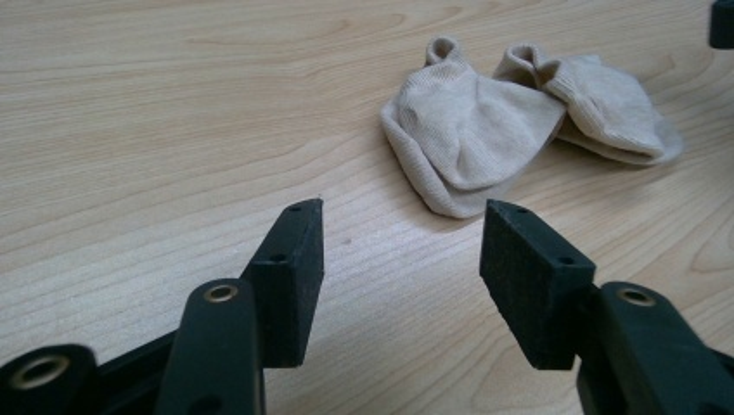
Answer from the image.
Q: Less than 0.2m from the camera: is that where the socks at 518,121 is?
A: yes
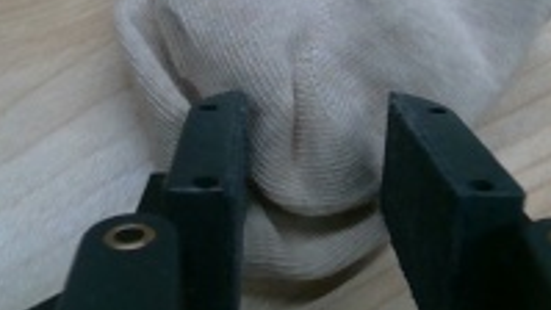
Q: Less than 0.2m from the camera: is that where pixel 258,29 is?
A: yes
